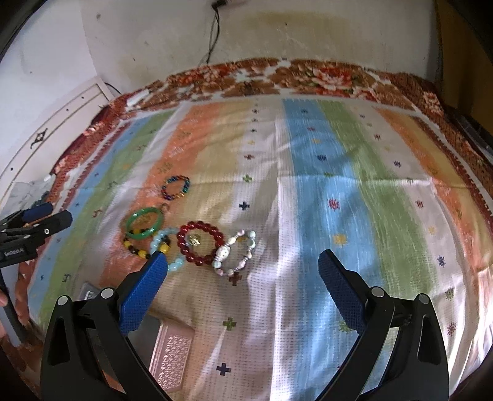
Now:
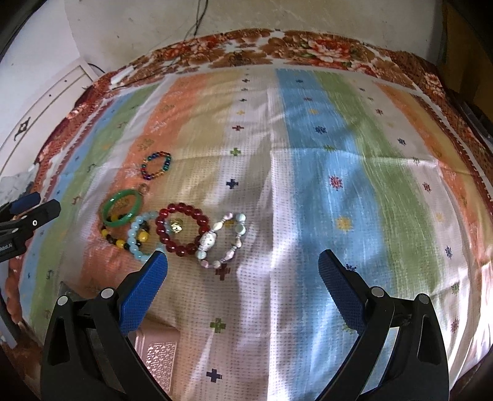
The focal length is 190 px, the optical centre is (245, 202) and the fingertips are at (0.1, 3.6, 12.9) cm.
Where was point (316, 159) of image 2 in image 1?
[317, 184]
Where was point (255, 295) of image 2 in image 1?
[263, 297]
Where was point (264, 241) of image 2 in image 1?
[271, 253]
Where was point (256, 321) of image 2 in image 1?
[263, 319]
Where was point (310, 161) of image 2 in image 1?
[311, 186]
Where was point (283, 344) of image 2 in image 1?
[286, 341]
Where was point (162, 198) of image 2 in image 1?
[182, 216]
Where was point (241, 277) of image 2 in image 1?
[251, 282]
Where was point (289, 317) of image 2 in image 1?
[291, 317]
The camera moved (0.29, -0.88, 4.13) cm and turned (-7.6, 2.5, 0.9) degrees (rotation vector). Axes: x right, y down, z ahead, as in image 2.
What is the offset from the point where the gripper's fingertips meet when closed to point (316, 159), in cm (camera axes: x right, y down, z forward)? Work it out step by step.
Match in image 1: (317, 184)
Lens distortion: small
With the camera's turn undone = (317, 184) rotated by (7.6, -2.5, -0.9) degrees = (309, 157)
Parallax in x = 309 - 316 = -7 px, too small to triangulate
Estimated depth ≈ 25.2 cm
Right of the camera ≈ 10.0 cm
Down from the camera ≈ -6.1 cm
Offset = (right, down, depth) - fingertips = (10.0, -6.1, 25.2) - (0.1, 3.6, 12.9) = (9.9, -9.7, 12.3) cm
Is that point where the fingertips would close? no
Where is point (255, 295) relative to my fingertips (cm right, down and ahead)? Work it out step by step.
Match in image 1: (263, 297)
Lens distortion: too large to triangulate
Estimated depth ≈ 17.2 cm
Right of the camera ≈ 1.0 cm
Down from the camera ≈ 9.2 cm
Offset = (right, down, depth) - fingertips = (1.0, 9.2, 17.2) - (0.1, 3.6, 12.9) = (0.9, 5.6, 4.3) cm
Is that point where the fingertips would close? no
